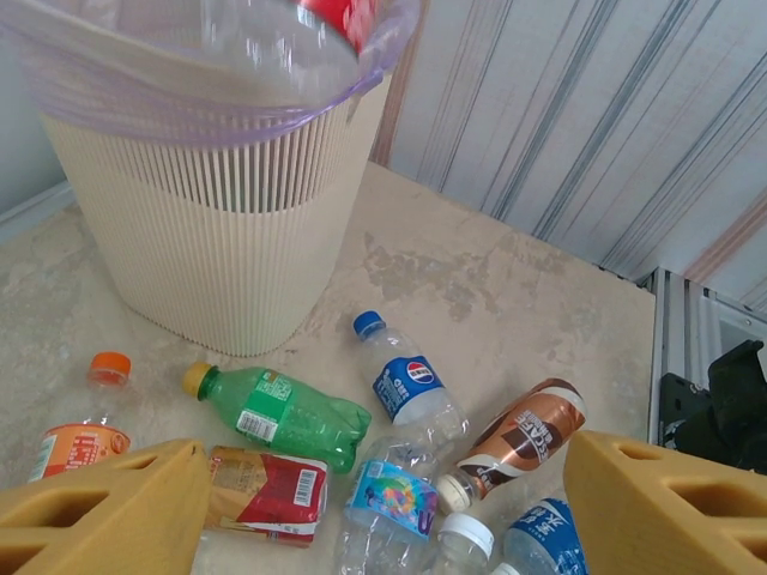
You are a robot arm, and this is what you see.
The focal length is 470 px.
> In the unaltered camera image, is the flat red-label bottle at <270, 485> to the left or right of the gripper? Answer in JSON.
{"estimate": "left"}
> If this photo were rotated 180 degrees, which side of the brown bottle at <515, 445> would the green bottle at <282, 413> be on: right or left? Answer in JSON.
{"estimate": "right"}
> Were the photo printed and hung upside down on a wall, which of the flat red-label bottle at <270, 485> or the blue-capped bottle at <402, 383> would be seen nearer the ceiling? Answer in JSON.
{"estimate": "the flat red-label bottle"}
> If a robot sorting these two by position mixed up its rule and ordered them left-to-right instead of right-to-left, which comes first, the blue-capped bottle at <402, 383> or the green bottle at <282, 413>? Answer in JSON.
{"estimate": "the green bottle"}
> On which side should I place a label so it sits over the brown bottle at <515, 445>, right or left? Answer in JSON.
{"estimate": "right"}
> Suppose the robot is aiming for the blue-capped bottle at <402, 383> but is positioned above the flat red-label bottle at <270, 485> by mistake. To fix this, should it move right or left? Answer in JSON.
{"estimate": "right"}
